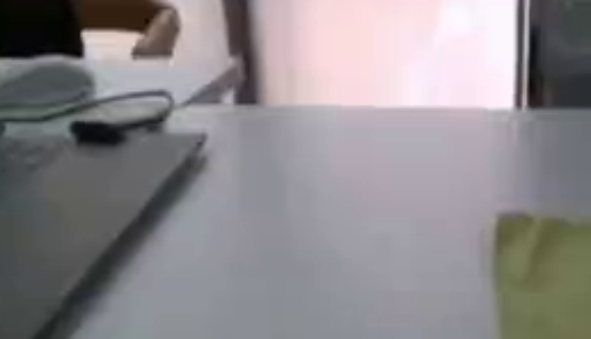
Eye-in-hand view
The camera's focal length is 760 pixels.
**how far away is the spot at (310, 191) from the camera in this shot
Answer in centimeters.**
53.7 cm

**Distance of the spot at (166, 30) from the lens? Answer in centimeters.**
159.6 cm

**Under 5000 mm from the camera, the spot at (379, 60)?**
yes

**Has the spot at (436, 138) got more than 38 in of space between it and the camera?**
no

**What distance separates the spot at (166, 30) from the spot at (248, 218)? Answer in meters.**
1.155 m

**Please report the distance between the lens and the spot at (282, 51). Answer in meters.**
1.952 m

